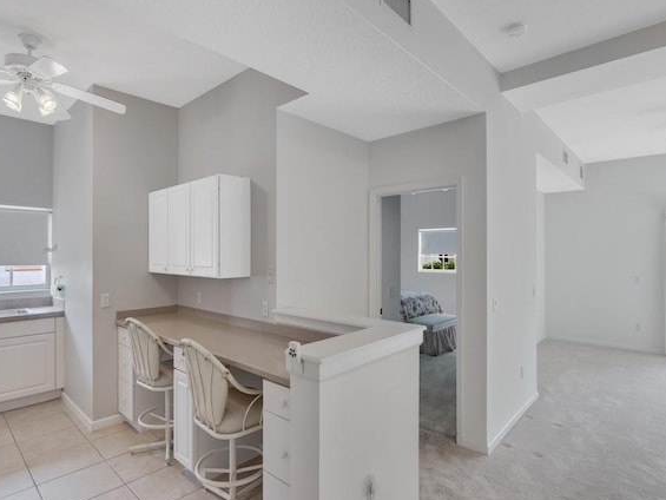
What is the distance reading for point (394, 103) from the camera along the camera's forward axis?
8.86ft

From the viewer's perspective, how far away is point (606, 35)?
2508mm

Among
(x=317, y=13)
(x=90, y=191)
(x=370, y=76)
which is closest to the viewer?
(x=317, y=13)

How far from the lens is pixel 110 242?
350 cm

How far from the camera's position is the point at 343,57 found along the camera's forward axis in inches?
79.2

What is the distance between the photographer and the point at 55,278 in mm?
4218

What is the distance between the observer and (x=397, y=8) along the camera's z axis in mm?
1900

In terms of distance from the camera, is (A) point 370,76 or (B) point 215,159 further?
(B) point 215,159

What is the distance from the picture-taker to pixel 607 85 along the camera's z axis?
2875 millimetres

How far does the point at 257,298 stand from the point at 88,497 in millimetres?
1686

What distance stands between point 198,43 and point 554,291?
7.26 m

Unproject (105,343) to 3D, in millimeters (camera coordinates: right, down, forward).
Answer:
(-2139, 879, 3437)

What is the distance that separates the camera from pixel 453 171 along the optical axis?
10.2 ft

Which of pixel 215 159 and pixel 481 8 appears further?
pixel 215 159

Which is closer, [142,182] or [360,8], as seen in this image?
[360,8]

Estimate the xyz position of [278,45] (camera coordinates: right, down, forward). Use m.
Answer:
(-0.28, -1.06, 1.88)

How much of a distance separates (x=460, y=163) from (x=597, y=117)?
2434 millimetres

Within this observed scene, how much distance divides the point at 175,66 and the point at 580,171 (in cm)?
639

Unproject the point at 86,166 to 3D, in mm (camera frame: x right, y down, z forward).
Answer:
(-2388, -806, 3501)

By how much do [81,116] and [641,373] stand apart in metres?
7.39

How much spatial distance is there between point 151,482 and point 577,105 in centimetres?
508

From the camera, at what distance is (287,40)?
1.84 metres

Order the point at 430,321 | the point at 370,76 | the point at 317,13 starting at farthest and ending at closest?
1. the point at 430,321
2. the point at 370,76
3. the point at 317,13
